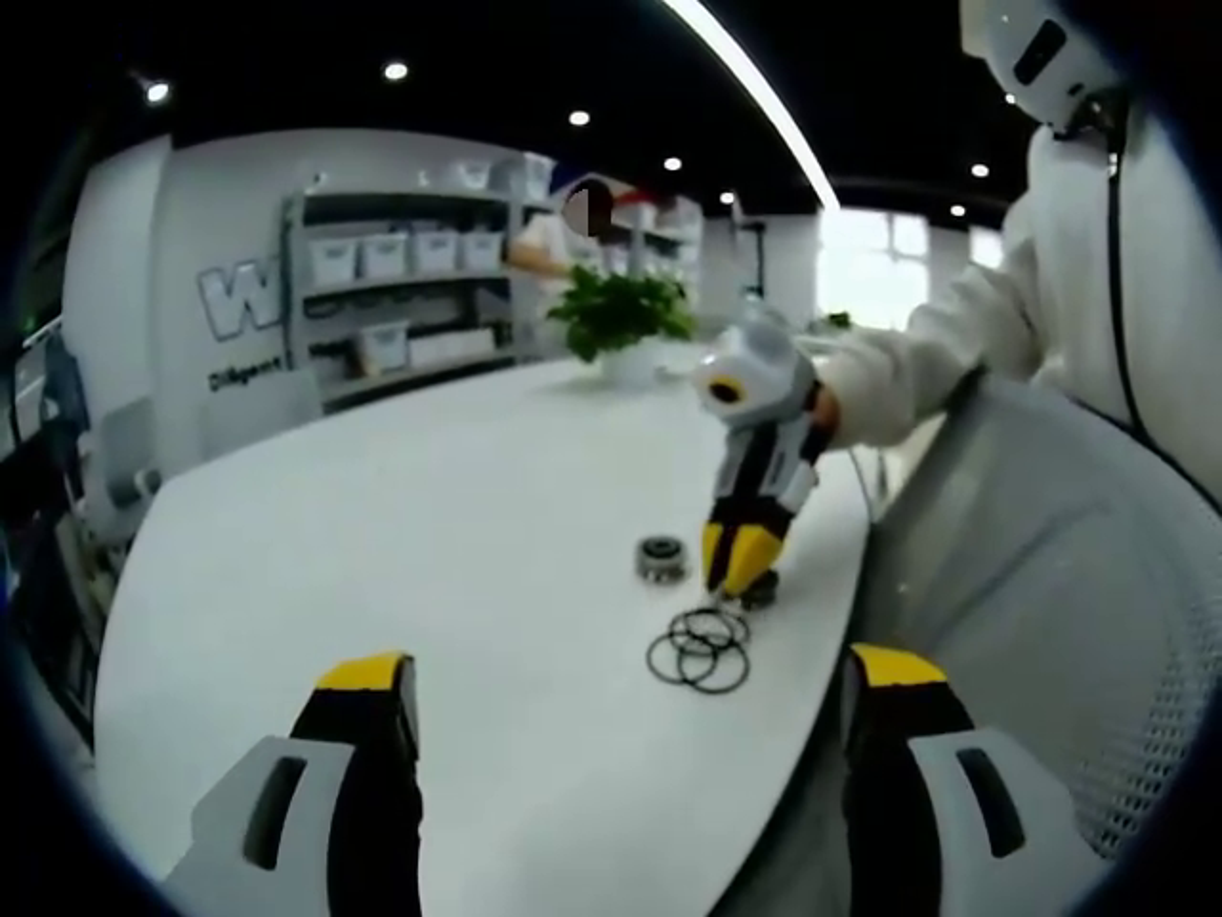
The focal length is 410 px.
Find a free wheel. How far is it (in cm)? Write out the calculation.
Pixel: (665, 560)
Endpoints: (636, 559), (686, 559)
Apparent size = 686 - 636 = 50 px
Real size ≈ 3.8 cm
Distance = focal length · real size / apparent size = 410 · 3.8 / 50 = 31.2 cm
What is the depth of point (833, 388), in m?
0.283
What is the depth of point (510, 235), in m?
2.319
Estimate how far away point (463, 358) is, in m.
2.454
